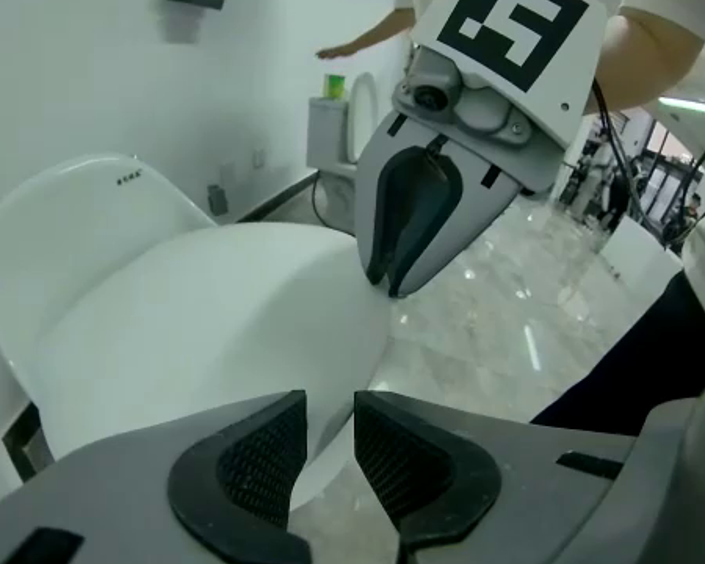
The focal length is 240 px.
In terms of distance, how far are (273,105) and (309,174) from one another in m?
0.673

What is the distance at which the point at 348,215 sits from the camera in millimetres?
1309

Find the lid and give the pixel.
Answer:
(210, 317)

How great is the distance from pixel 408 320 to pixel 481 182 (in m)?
0.825

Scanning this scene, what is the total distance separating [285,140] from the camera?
1.208 meters

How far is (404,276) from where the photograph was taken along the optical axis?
154 mm

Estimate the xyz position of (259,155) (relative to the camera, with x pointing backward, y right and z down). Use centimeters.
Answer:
(-104.8, -45.9, -64.1)

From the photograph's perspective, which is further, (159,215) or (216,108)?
(216,108)

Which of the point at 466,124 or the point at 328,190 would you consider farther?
the point at 328,190

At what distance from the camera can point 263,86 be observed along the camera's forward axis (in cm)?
85.7

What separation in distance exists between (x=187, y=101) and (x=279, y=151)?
0.669 meters

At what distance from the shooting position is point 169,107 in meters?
0.507

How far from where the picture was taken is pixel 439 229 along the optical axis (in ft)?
0.455

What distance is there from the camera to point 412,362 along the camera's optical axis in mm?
784

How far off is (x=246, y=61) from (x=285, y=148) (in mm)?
556

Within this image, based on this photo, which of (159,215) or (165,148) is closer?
(159,215)

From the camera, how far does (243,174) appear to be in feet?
3.247

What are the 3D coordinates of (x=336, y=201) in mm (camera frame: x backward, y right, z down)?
(-1297, -88, -459)
